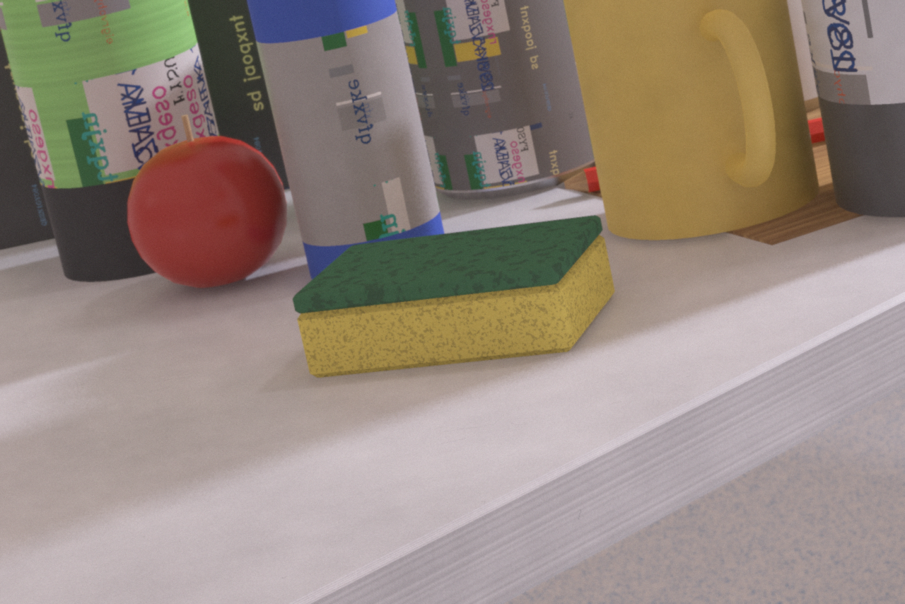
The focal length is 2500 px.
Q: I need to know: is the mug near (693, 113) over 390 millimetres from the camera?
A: yes
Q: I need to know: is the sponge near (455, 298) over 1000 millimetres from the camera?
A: no
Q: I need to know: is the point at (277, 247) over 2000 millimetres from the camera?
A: no
